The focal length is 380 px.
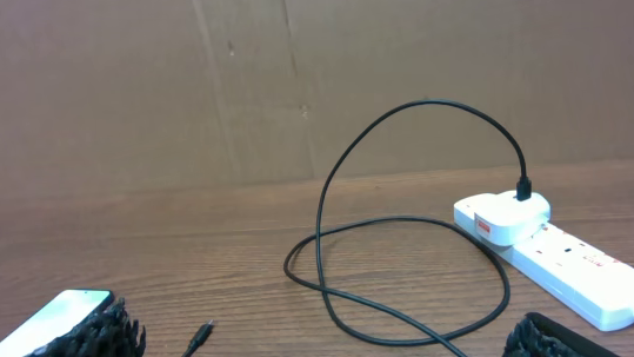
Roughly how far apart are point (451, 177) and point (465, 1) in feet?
0.806

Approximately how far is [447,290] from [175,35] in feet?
1.805

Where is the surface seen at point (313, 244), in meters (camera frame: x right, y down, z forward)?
(-0.004, 0.082, 0.475)

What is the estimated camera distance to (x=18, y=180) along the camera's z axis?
0.814 m

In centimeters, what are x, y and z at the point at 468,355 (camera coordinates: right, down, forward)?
(11.9, 13.8, 28.8)

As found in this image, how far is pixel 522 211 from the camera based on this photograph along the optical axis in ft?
1.176

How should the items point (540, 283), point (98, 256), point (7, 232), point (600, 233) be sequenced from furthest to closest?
1. point (7, 232)
2. point (98, 256)
3. point (600, 233)
4. point (540, 283)

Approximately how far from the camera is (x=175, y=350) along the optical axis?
351mm

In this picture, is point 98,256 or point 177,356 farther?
point 98,256

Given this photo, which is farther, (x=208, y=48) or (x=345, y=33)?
(x=208, y=48)

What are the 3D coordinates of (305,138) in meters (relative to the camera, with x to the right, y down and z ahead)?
(-0.018, -0.066, 0.642)

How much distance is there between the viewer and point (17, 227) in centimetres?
69.6

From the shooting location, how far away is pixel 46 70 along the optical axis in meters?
0.696

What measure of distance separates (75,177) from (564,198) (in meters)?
0.851

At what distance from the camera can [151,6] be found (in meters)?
0.612

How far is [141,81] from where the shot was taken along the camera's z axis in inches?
26.21

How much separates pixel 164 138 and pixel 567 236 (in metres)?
0.634

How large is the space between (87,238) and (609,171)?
2.542ft

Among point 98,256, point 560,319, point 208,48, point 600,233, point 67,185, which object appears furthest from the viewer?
point 67,185

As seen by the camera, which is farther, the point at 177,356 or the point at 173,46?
the point at 173,46

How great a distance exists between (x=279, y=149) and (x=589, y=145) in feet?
1.579

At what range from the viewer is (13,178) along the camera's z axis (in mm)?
814

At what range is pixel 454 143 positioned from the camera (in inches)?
23.16
